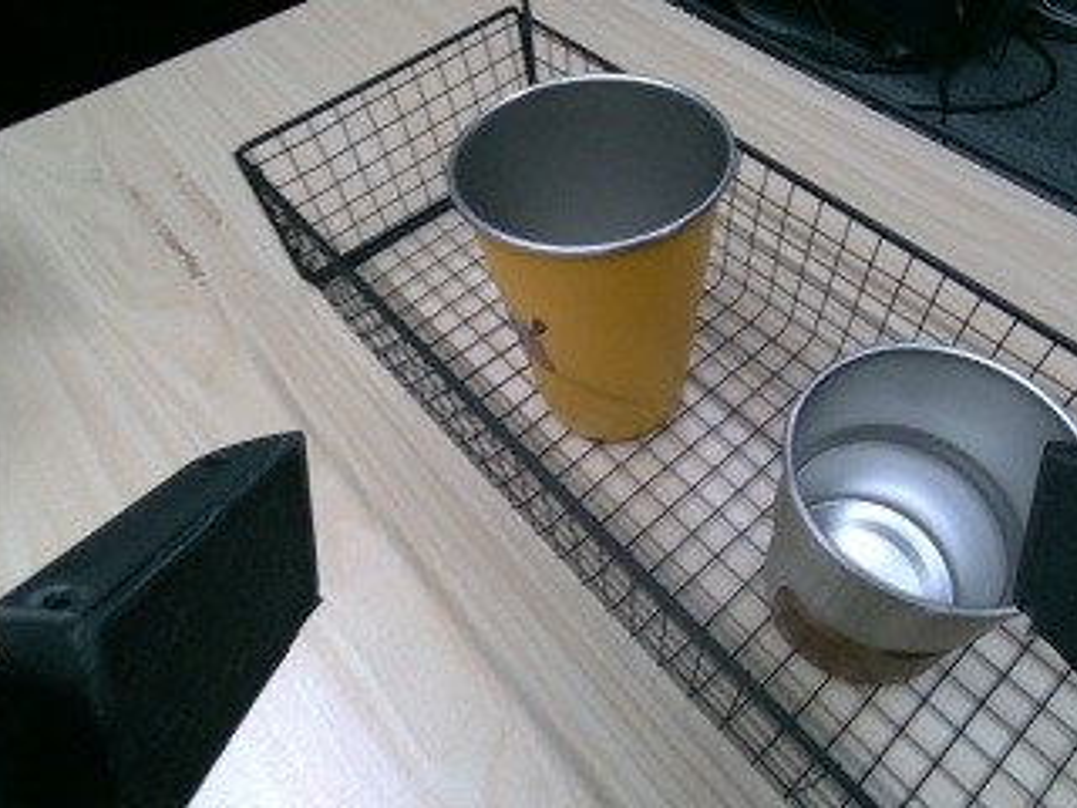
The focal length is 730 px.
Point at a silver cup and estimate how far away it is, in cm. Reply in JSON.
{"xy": [907, 499], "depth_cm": 25.2}
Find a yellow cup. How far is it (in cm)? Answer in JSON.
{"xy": [604, 254], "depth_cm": 19.1}
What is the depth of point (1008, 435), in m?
0.210
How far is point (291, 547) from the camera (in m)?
0.083
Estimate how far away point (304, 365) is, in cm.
32.5
